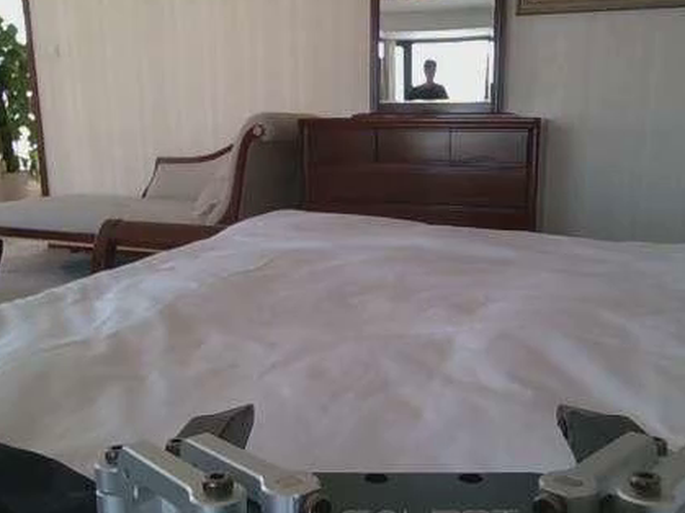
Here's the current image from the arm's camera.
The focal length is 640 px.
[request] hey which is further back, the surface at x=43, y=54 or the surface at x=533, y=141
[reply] the surface at x=43, y=54
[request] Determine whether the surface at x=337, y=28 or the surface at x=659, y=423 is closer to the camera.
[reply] the surface at x=659, y=423
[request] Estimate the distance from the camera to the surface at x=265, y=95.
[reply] 3.76 meters
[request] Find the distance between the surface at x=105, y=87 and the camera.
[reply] 4.17 meters
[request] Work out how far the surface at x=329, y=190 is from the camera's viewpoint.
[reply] 3.20 meters
